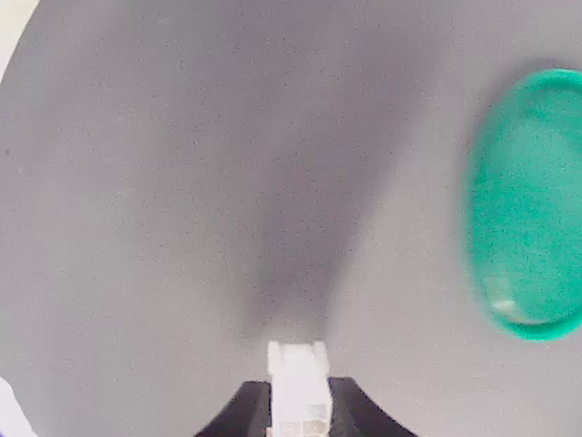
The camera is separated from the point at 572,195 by 9.2 cm.
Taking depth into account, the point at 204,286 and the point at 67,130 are 6.5 cm apart.
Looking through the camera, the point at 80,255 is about 10.5 cm away.
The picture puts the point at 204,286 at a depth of 10.3 cm.
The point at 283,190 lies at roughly 10.0 cm from the camera.
